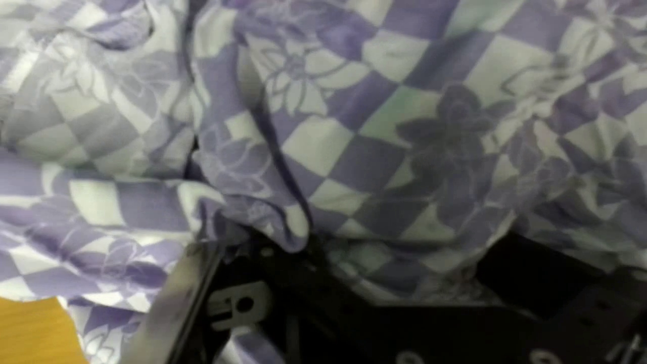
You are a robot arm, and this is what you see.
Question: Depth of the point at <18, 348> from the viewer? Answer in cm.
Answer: 21.8 centimetres.

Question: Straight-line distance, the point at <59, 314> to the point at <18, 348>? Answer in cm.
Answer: 4.2 centimetres.

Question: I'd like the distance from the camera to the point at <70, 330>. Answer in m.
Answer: 0.210 metres.

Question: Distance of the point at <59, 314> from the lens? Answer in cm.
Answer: 20.7 centimetres.

